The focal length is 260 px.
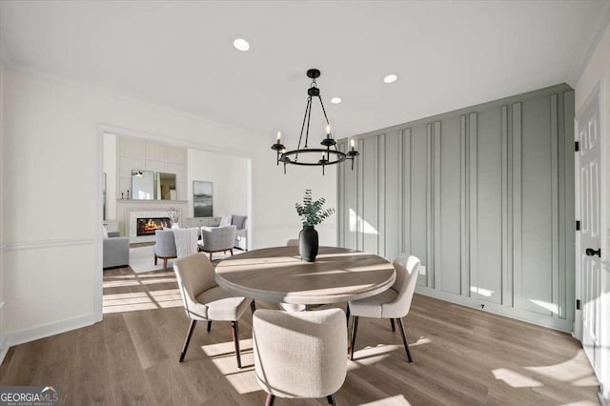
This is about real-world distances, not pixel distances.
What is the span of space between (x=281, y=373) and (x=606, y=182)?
7.68ft

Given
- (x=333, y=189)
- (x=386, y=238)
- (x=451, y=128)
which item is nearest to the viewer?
(x=451, y=128)

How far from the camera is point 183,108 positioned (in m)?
3.27

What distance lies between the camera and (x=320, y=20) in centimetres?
174

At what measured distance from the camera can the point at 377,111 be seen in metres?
3.42

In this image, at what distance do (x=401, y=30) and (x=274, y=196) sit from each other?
3.21 metres

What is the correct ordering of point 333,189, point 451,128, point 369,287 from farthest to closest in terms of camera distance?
point 333,189 > point 451,128 > point 369,287

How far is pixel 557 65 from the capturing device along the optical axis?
2.27 m

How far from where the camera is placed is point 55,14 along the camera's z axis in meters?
1.72

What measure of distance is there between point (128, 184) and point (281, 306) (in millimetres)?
7519

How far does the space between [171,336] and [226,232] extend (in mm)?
3322

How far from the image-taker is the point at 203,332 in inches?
99.2

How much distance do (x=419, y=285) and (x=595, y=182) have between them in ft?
7.41

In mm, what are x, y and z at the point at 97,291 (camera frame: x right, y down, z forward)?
(-2230, 948, 2760)

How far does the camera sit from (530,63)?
2.25 meters

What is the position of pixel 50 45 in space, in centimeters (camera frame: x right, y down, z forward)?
(-203, -126, 204)

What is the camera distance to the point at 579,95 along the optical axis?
234 centimetres

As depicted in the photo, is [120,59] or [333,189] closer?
[120,59]

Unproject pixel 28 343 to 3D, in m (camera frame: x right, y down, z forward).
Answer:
(-2.48, 1.26, 2.30)

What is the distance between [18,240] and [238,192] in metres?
6.53

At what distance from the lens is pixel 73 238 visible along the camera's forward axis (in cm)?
264

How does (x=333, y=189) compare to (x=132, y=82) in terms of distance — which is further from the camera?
(x=333, y=189)

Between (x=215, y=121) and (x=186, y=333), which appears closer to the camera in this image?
(x=186, y=333)
